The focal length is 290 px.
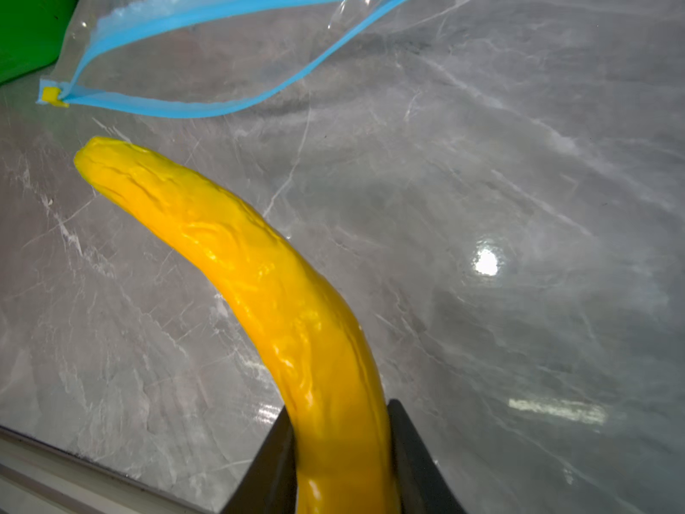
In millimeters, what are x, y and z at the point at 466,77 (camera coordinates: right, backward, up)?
(72, -167, 98)

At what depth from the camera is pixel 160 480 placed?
197 millimetres

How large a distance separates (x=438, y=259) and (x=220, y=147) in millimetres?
183

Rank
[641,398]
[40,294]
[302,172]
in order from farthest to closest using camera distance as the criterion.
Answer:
[40,294]
[302,172]
[641,398]

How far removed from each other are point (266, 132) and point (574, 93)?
188mm

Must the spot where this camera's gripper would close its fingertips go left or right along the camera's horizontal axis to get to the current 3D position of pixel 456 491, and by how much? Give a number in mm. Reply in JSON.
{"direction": "right", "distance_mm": 53}

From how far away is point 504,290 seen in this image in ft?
0.47

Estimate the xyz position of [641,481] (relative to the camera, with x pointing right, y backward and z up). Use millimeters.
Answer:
(120, -117, -84)

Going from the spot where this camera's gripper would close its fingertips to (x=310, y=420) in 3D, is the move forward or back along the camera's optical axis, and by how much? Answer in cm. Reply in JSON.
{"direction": "back", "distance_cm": 1.8}

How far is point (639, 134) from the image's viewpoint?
13.4 centimetres

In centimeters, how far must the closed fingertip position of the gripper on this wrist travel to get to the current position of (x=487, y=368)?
8.3

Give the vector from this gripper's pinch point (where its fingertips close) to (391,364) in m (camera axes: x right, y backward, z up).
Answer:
(0.025, -0.061, -0.005)

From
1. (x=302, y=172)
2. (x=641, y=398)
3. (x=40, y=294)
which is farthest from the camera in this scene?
(x=40, y=294)

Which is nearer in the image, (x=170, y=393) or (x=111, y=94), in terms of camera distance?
(x=170, y=393)

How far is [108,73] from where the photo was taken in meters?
0.30

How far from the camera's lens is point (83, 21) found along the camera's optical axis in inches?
13.09

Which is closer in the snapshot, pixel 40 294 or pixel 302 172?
pixel 302 172

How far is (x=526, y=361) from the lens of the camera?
0.14m

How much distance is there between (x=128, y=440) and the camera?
0.694 feet

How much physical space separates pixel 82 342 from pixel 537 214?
345 millimetres

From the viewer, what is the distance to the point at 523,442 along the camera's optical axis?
0.13 meters

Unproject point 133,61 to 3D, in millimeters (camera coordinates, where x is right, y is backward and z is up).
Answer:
(-209, -285, 183)

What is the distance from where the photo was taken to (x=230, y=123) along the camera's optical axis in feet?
0.74

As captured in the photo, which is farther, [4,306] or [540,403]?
[4,306]

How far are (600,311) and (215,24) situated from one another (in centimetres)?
33.5

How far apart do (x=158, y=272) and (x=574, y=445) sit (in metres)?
0.27

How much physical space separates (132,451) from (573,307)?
289 millimetres
